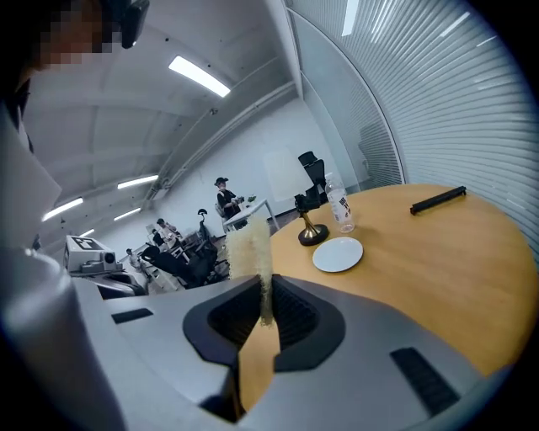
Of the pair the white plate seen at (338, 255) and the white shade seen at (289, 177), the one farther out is the white shade.
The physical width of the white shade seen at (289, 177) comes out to 12 centimeters.
